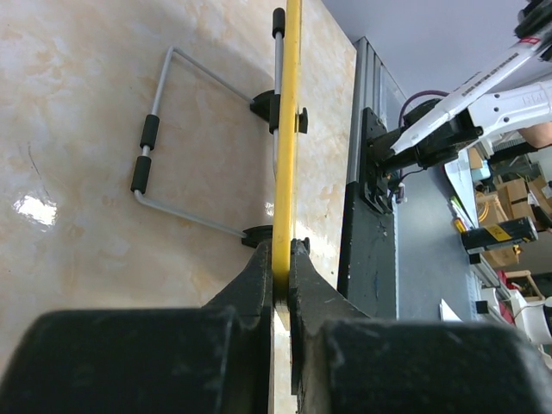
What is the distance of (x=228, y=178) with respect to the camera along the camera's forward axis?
1.016 feet

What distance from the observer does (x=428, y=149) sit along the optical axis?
46.5 cm

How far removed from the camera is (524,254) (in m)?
3.430

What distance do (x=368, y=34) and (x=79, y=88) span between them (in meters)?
0.649

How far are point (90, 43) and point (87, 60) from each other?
0.015 metres

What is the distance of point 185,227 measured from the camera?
0.261 metres

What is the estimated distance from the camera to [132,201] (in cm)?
23.6

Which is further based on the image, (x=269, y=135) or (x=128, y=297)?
(x=269, y=135)

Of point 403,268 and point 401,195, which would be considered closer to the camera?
point 403,268

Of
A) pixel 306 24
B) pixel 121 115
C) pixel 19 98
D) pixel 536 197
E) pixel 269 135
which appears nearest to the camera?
pixel 19 98

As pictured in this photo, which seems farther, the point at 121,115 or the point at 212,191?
the point at 212,191

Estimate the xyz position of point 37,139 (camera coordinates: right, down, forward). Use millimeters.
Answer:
(-147, -41, 201)

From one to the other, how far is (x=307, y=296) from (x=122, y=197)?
18.8 cm

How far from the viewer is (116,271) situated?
0.215 metres

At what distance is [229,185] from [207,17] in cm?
18.5

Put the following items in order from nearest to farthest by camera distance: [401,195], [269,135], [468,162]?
1. [269,135]
2. [401,195]
3. [468,162]

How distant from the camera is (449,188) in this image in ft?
2.849

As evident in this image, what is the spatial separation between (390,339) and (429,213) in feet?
2.406

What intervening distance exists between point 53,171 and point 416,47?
29.50 inches

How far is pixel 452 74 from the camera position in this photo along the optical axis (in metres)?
0.771

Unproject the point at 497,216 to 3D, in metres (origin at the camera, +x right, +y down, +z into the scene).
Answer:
(1.941, 0.076, 2.988)

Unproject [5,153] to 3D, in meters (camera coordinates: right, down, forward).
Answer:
(-0.155, -0.030, 0.187)

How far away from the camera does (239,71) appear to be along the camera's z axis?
36.4 cm
